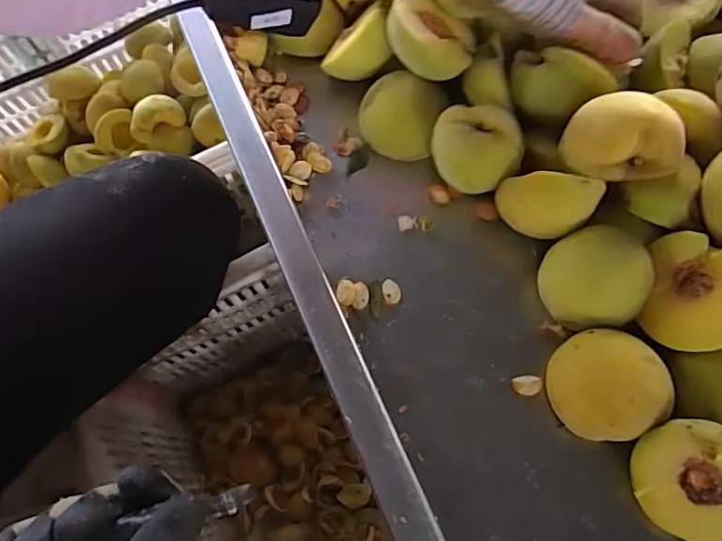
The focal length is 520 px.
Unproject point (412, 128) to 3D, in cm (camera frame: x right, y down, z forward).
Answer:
(3.7, -10.0, 37.3)

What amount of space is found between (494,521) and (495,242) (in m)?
0.176

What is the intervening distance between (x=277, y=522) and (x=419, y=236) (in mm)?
453

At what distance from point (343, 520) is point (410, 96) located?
49.4 centimetres

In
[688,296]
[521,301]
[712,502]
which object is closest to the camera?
[712,502]

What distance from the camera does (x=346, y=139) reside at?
39.4cm

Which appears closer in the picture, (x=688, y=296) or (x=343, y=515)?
(x=688, y=296)

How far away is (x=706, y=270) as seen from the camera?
30.2cm

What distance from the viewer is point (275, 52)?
425 mm

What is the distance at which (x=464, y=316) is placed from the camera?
0.343m

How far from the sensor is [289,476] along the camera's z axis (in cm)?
65.4

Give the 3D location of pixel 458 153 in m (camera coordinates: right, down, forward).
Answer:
(0.063, -0.075, 0.339)

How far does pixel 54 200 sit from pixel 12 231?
0.120 feet

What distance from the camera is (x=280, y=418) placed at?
0.665 metres

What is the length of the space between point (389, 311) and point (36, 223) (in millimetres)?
270

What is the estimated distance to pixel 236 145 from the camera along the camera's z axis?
0.338m

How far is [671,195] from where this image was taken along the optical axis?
1.040 ft

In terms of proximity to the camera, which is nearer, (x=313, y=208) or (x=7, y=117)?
(x=313, y=208)

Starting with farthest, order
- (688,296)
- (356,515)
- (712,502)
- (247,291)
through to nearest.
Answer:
(356,515)
(247,291)
(688,296)
(712,502)

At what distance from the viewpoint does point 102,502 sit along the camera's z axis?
27.7 cm

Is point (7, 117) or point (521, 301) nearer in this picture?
point (521, 301)

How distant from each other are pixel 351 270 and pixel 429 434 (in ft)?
0.385

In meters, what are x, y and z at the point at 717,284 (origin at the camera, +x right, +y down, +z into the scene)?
(0.199, 0.008, 0.296)
